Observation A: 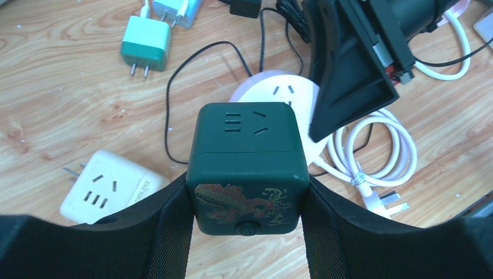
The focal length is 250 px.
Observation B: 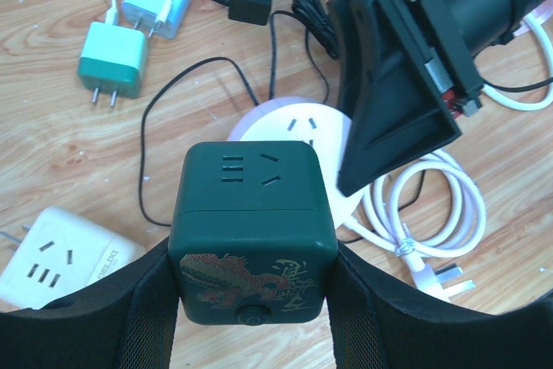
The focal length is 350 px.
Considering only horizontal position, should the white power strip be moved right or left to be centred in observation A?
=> right
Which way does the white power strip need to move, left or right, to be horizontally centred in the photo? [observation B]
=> right
